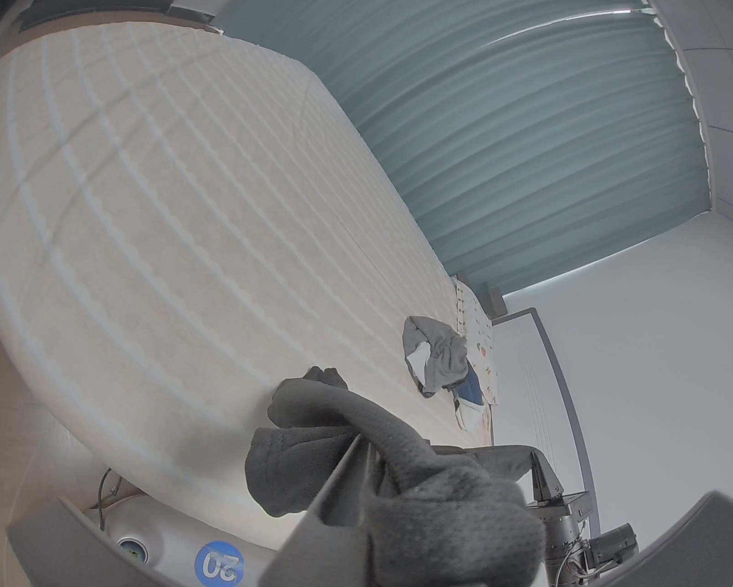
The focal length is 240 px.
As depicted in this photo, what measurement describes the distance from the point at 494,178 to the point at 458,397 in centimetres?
137.0

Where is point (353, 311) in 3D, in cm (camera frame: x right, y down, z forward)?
(-2.8, 3.8, 52.0)

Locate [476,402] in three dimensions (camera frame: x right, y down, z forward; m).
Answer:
(0.392, 0.385, 0.733)

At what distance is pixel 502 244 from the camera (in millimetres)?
1567

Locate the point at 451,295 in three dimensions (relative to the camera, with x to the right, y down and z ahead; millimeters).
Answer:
(492, 7, 1323)

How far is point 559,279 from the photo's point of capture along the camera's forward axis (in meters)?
1.494

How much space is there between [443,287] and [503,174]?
885mm

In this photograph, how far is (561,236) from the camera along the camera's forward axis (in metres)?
1.380

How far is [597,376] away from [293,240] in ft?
4.731

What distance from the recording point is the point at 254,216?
0.391 meters

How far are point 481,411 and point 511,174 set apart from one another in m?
1.436

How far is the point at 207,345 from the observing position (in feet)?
0.840

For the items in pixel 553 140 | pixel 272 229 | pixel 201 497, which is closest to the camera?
pixel 201 497

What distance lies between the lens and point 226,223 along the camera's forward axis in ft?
1.113

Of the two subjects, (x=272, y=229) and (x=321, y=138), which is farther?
(x=321, y=138)

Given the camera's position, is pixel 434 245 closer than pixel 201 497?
No

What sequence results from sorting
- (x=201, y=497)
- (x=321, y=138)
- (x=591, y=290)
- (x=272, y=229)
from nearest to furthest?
(x=201, y=497)
(x=272, y=229)
(x=321, y=138)
(x=591, y=290)

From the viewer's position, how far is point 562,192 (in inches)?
48.08

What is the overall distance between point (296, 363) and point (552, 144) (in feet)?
5.974

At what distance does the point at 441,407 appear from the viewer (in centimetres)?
69.1

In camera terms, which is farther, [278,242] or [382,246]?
[382,246]

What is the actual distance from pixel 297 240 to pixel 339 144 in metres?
0.625

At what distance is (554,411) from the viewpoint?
0.840m
